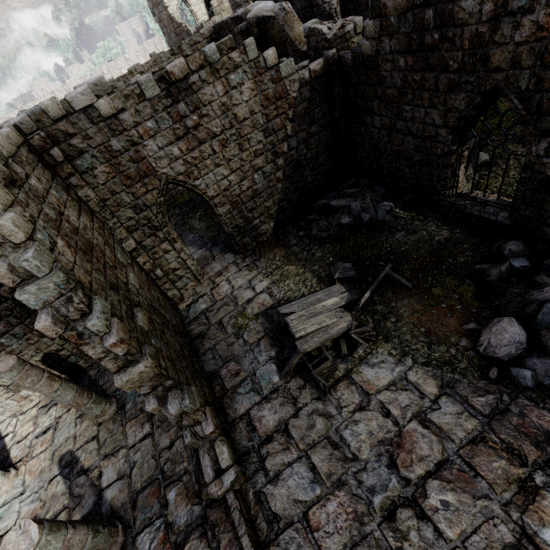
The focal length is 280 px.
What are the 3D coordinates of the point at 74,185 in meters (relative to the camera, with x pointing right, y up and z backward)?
(-5.44, 2.44, -7.46)

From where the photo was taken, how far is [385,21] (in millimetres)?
6934

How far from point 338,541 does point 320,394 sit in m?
2.63

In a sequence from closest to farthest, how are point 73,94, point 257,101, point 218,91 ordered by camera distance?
point 73,94, point 218,91, point 257,101

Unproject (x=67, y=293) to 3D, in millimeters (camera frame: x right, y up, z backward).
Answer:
(-3443, -307, -4562)

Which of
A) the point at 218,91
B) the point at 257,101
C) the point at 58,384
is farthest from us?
the point at 257,101

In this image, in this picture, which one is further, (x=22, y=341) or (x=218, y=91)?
(x=22, y=341)

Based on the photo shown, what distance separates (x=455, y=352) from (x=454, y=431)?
1.71 m

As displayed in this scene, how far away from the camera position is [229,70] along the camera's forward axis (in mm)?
8062

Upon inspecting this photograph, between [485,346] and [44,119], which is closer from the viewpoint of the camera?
[485,346]

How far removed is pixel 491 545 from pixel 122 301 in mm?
8019

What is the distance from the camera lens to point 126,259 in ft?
27.0

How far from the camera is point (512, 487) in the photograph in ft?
15.4

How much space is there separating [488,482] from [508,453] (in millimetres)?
652

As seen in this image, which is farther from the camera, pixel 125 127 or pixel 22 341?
pixel 22 341

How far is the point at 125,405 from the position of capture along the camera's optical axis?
28.5 feet

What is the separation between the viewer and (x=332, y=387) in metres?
6.88

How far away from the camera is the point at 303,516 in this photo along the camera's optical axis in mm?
5402

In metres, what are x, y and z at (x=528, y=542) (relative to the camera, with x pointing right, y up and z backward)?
(3.91, -4.14, -4.25)

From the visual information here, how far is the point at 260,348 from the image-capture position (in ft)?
27.5

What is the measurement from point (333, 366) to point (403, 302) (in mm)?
2680

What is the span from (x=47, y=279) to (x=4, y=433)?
32.3 ft

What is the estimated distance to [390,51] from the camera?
7.28 meters
